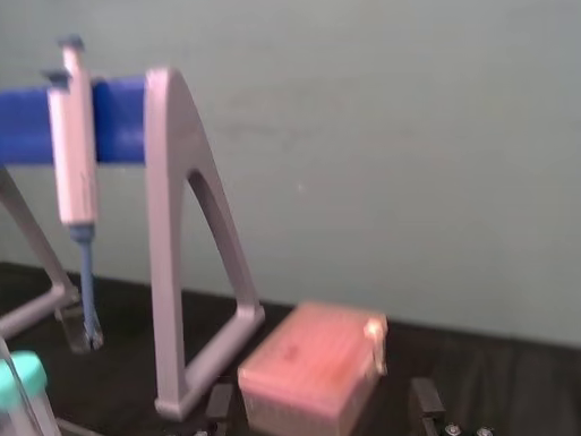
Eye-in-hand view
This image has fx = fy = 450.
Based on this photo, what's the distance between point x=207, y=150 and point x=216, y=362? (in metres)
Approx. 0.195 metres.
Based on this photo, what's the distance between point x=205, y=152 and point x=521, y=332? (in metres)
Approx. 0.595 metres.
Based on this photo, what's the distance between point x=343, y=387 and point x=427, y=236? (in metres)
Approx. 0.448 metres.
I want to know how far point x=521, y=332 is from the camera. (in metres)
Approx. 0.701 metres.
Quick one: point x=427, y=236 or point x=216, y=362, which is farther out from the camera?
Point x=427, y=236.
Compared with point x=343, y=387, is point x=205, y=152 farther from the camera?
Yes.
